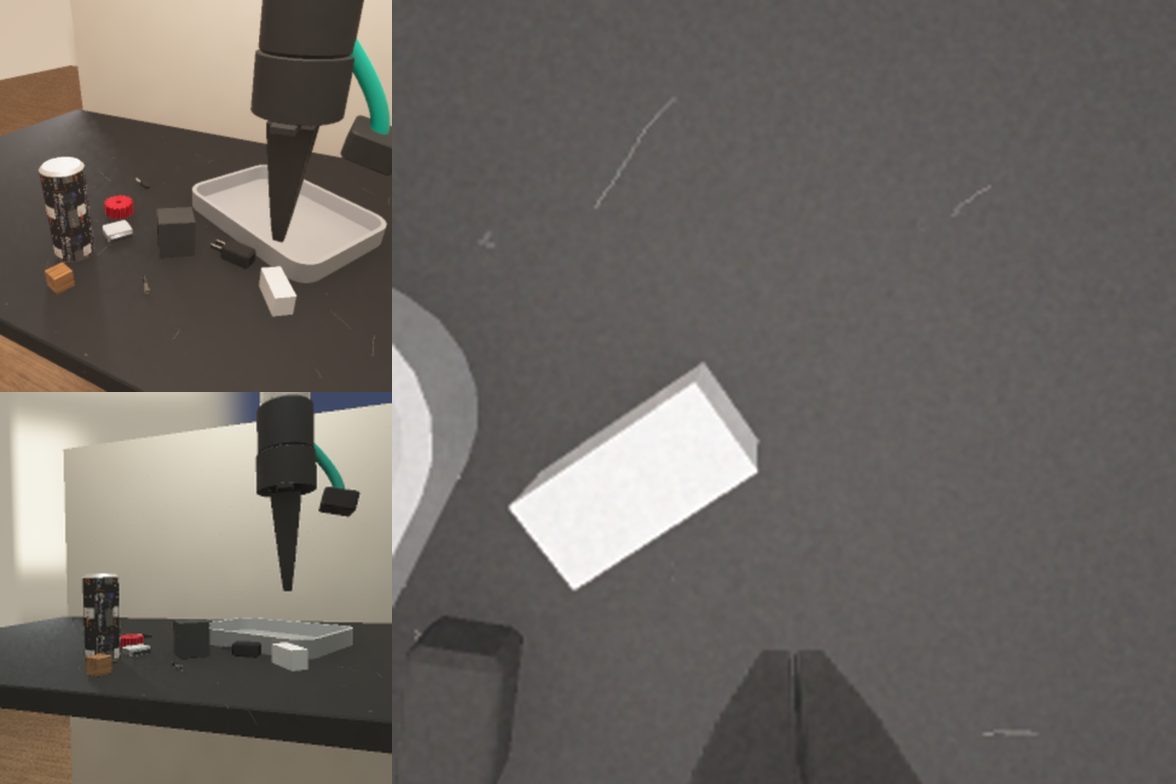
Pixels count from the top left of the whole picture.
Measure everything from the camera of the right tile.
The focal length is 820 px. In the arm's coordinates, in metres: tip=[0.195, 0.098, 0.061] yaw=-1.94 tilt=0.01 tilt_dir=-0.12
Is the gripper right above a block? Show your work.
Block: at (639, 478)
Spot straight below the gripper: (778, 458)
Offset right in the picture ≈ -0.032 m
Offset up in the picture ≈ 0.004 m
Picture right, in the arm's axes = (cos(yaw), sin(yaw)) = (cos(-1.94), sin(-1.94)) = (-0.361, -0.933)
Picture up, in the arm's axes = (-sin(yaw), cos(yaw)) = (0.933, -0.361)
Move = offset right × picture right + offset up × picture up = -0.032 × (-0.361, -0.933) + 0.004 × (0.933, -0.361) = (0.015, 0.028) m
Goal = tip + move = (0.195, 0.098) + (0.015, 0.028) = (0.210, 0.126) m
Distance to move = √(0.015² + 0.028²) = 0.032 m
Lined up (within 0.02 m)? 0.032 ≥ 0.02, so no
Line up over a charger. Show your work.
Charger: at (456, 714)
Spot straight below the gripper: (778, 458)
Offset right in the picture ≈ -0.080 m
Offset up in the picture ≈ -0.061 m
Picture right, in the arm's axes = (cos(yaw), sin(yaw)) = (cos(-1.94), sin(-1.94)) = (-0.361, -0.933)
Picture up, in the arm's axes = (-sin(yaw), cos(yaw)) = (0.933, -0.361)
Move = offset right × picture right + offset up × picture up = -0.080 × (-0.361, -0.933) + (-0.061) × (0.933, -0.361) = (-0.028, 0.097) m
Goal = tip + move = (0.195, 0.098) + (-0.028, 0.097) = (0.167, 0.195) m
Distance to move = √((-0.028)² + 0.097²) = 0.101 m
Lined up before moving (within 0.02 m)? 0.101 ≥ 0.02, so no
